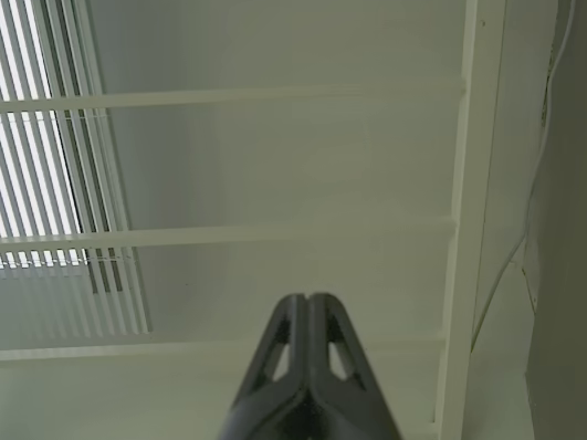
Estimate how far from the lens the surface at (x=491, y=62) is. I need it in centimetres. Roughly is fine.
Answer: 71 centimetres
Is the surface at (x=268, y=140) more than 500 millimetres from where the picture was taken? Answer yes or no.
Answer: yes
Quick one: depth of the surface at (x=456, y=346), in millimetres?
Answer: 844 millimetres
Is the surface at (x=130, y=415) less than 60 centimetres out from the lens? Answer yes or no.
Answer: no
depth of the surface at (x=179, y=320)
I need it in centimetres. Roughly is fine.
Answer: 112 centimetres
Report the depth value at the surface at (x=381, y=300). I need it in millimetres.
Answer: 1100 millimetres
